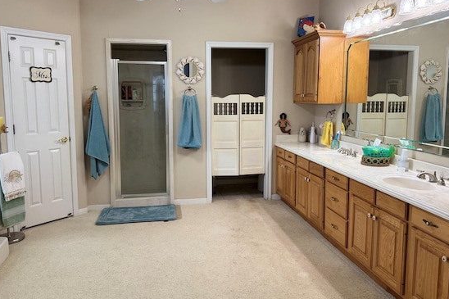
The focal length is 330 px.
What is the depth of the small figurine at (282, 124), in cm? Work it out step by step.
Endpoints: (281, 112), (289, 134)
True size ≈ 31.5 cm
Apparent size = sqrt((289 - 281)^2 + (134 - 112)^2) = 23 px
Distance from the camera = focal length * true size / apparent size = 330 * 31.5 / 23 = 452.0 cm
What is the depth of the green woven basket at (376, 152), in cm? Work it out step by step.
Endpoints: (362, 151), (394, 151)
True size ≈ 29.5 cm
Apparent size = 394 - 362 = 32 px
Distance from the camera = focal length * true size / apparent size = 330 * 29.5 / 32 = 304.2 cm
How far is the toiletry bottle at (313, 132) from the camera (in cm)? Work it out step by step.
Endpoints: (313, 123), (312, 144)
True size ≈ 28.0 cm
Apparent size = sqrt((313 - 312)^2 + (144 - 123)^2) = 21 px
Distance from the camera = focal length * true size / apparent size = 330 * 28.0 / 21 = 440.0 cm
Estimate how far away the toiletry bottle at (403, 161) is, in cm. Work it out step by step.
Endpoints: (402, 148), (402, 171)
True size ≈ 19.4 cm
Apparent size = 171 - 148 = 23 px
Distance from the camera = focal length * true size / apparent size = 330 * 19.4 / 23 = 278.3 cm
